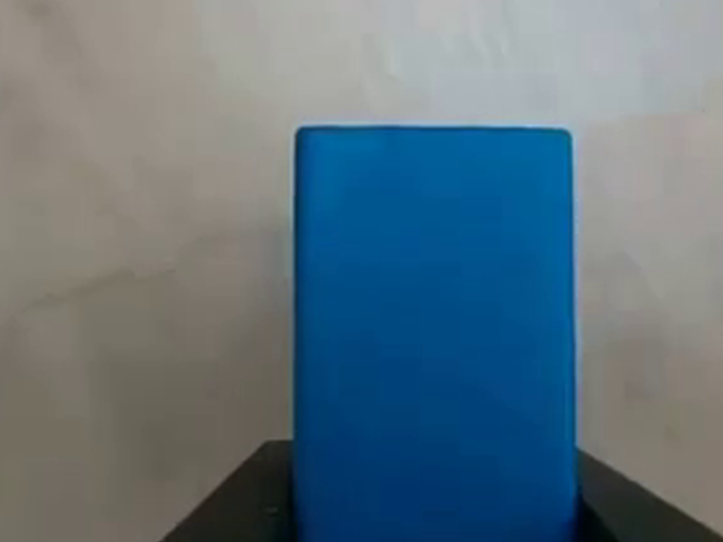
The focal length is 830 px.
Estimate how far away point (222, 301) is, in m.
0.141
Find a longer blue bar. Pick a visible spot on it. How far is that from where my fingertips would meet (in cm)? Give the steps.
Where the fingertips would meet: at (422, 475), depth ≈ 10.9 cm
Longer blue bar: at (431, 204), depth ≈ 8.6 cm
Ahead = object depth - fingertip depth = 8.6 - 10.9 = -2.3 cm
Right of the fingertips ≈ -0.1 cm
Down from the fingertips ≈ -3.2 cm
Straight-line distance = √(ahead² + right² + down²) = √((-2.3)² + (-0.1)² + (-3.2)²) = 3.9 cm
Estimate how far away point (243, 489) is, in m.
0.089
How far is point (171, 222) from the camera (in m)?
0.140
